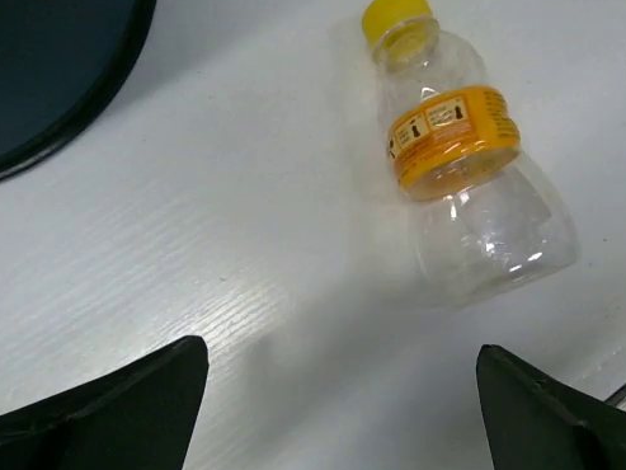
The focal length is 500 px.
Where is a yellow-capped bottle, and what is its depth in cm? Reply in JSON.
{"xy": [490, 222], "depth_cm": 25.5}
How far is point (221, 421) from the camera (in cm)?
23.5
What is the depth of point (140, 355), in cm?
23.3
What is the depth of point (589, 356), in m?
0.256
